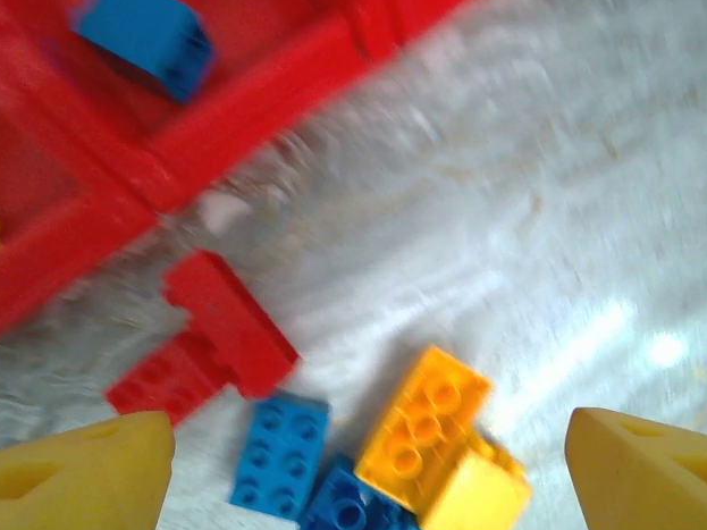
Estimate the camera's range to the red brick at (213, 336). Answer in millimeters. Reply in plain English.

The distance from the camera to the red brick at (213, 336) is 177 millimeters.

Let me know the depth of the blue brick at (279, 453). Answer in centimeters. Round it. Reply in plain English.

The camera sees the blue brick at (279, 453) at a depth of 19 centimeters.

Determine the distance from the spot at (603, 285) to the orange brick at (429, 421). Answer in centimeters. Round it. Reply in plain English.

As the crow flies, the spot at (603, 285) to the orange brick at (429, 421) is 11 centimeters.

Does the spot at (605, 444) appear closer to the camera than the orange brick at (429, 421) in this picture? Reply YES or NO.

YES.

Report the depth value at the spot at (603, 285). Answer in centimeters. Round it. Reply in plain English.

The distance from the camera to the spot at (603, 285) is 21 centimeters.

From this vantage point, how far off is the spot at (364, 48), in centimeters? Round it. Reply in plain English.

Relative to the camera, the spot at (364, 48) sits at a depth of 18 centimeters.

